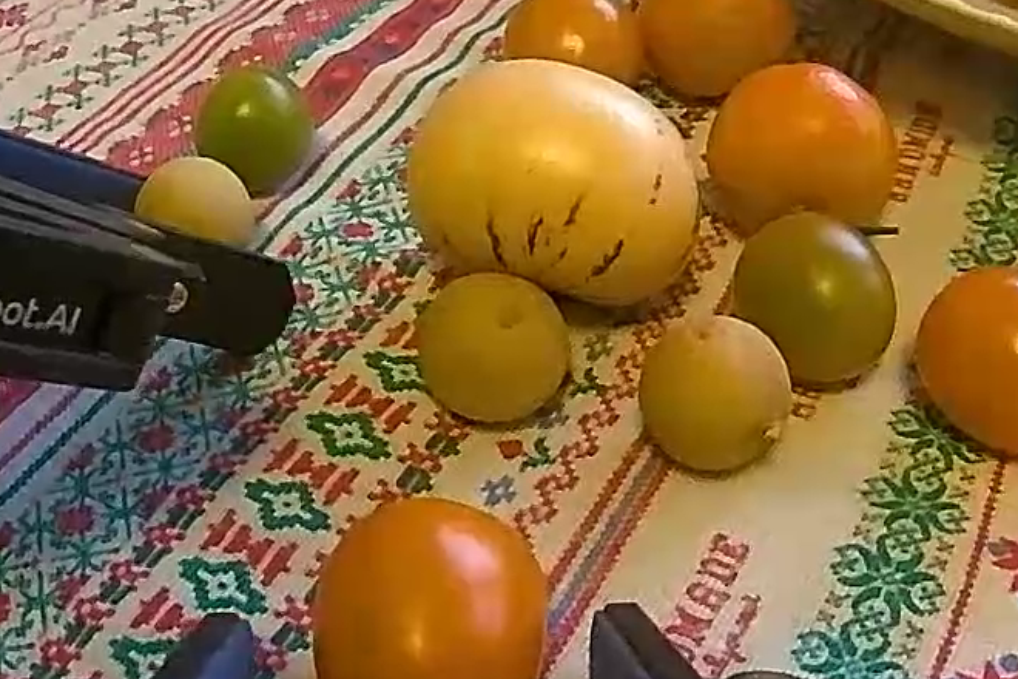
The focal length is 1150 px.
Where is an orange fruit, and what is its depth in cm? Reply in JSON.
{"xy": [428, 636], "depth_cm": 14.6}
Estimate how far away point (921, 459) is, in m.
0.189
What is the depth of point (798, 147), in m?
0.212
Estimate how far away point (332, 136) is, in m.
0.271
